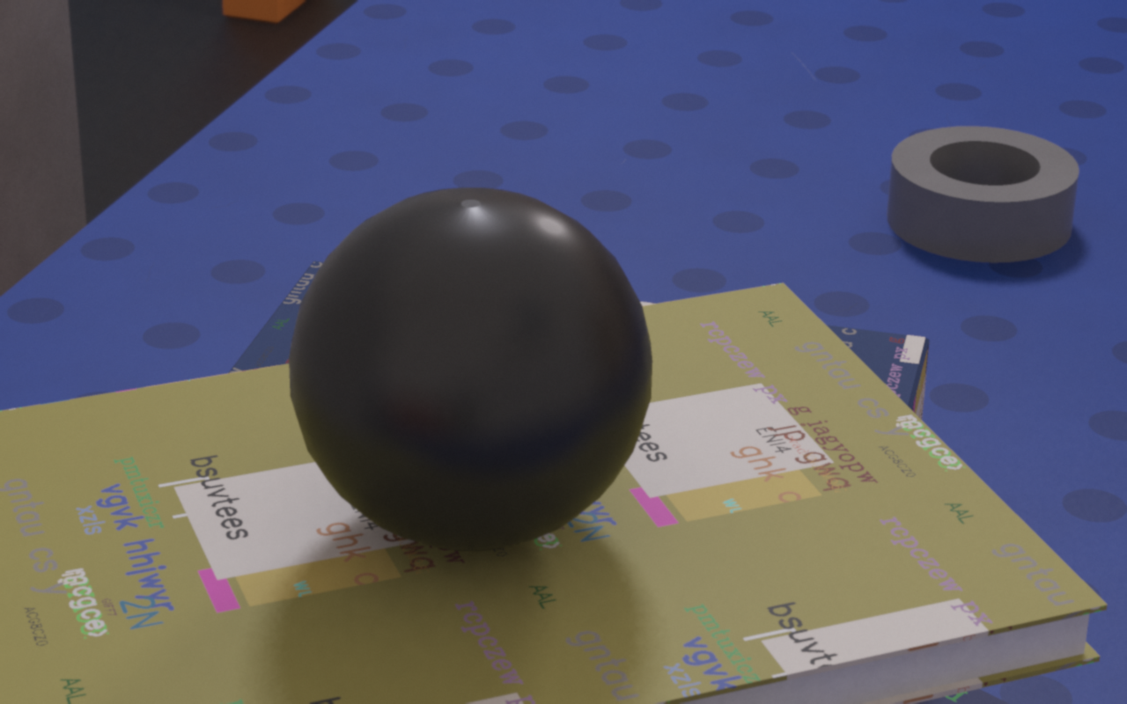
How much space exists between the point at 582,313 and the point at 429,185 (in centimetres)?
39.1

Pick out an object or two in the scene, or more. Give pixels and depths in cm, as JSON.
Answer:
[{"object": "ball", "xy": [470, 369], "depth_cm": 36.6}]

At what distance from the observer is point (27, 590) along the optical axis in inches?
15.30

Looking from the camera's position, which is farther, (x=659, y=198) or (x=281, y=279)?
(x=659, y=198)

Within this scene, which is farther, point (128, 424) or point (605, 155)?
point (605, 155)

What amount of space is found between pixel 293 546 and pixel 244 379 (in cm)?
5.6

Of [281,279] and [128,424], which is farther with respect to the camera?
[281,279]

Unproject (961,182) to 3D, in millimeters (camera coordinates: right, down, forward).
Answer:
(114, -48, 720)

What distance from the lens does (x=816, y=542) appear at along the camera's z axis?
40.4 centimetres

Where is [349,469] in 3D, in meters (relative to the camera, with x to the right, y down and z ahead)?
(-0.032, 0.018, 0.378)

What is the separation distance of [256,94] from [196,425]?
0.399m

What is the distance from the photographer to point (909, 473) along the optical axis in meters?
0.423

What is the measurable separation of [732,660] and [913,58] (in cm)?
51.1

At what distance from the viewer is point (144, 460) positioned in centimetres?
42.3

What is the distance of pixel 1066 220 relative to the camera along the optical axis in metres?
0.725

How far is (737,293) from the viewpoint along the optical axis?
18.95 inches

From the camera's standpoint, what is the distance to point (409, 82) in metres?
0.830

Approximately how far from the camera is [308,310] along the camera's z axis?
38.3cm
